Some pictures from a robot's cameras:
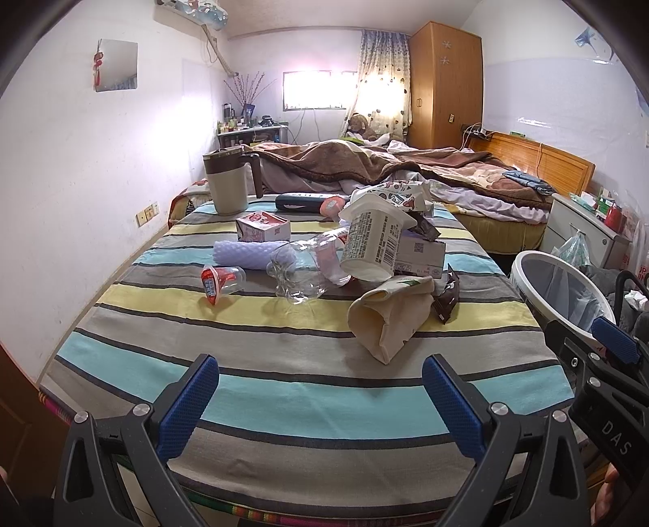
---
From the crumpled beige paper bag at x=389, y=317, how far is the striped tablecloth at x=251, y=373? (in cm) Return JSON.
{"estimate_cm": 12}
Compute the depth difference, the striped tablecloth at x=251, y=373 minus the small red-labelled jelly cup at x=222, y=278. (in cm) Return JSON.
{"estimate_cm": -6}
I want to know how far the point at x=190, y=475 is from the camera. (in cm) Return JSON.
{"estimate_cm": 11}
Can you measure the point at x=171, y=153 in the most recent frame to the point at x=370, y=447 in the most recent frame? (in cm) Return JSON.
{"estimate_cm": 216}
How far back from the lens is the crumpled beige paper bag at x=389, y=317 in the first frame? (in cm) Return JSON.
{"estimate_cm": 20}
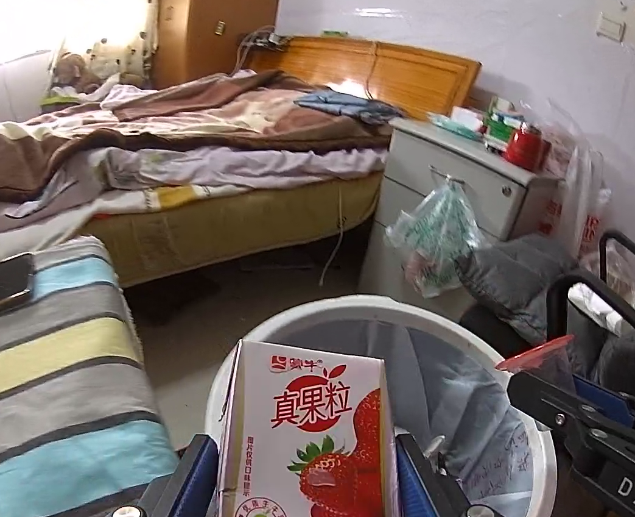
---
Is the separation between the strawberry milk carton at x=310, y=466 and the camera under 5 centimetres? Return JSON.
{"estimate": false}
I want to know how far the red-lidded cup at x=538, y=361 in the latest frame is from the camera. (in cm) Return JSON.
{"estimate_cm": 16}
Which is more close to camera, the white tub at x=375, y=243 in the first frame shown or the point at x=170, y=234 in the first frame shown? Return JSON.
{"estimate": "white tub at x=375, y=243 in the first frame shown"}
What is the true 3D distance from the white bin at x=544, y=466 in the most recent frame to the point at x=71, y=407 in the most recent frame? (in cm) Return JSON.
{"estimate_cm": 32}
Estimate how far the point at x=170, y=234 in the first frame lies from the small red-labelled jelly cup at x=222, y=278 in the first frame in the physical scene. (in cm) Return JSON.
{"estimate_cm": 27}
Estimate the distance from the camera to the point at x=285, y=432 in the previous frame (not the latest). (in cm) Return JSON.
{"estimate_cm": 15}
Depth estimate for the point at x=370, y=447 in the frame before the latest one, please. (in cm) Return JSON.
{"estimate_cm": 14}
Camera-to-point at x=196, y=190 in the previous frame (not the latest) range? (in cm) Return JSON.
{"estimate_cm": 86}
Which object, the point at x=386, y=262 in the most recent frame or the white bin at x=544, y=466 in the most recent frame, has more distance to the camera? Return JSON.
{"estimate": "point at x=386, y=262 in the most recent frame"}
